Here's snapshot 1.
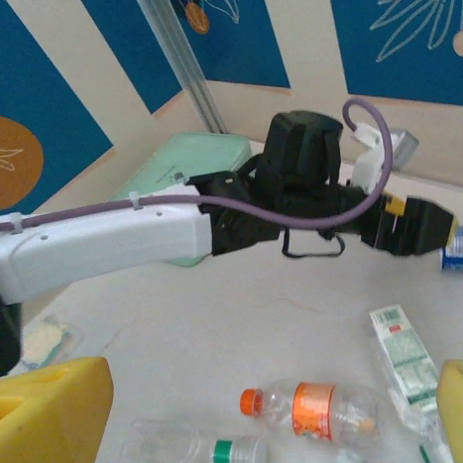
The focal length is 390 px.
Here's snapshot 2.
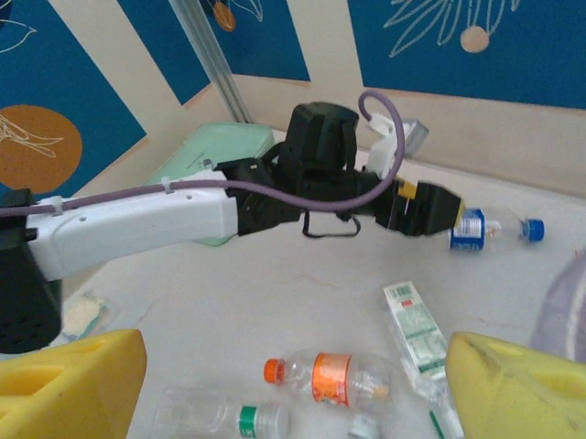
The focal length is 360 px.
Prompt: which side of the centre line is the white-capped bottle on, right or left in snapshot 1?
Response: left

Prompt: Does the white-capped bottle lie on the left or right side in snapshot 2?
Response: left

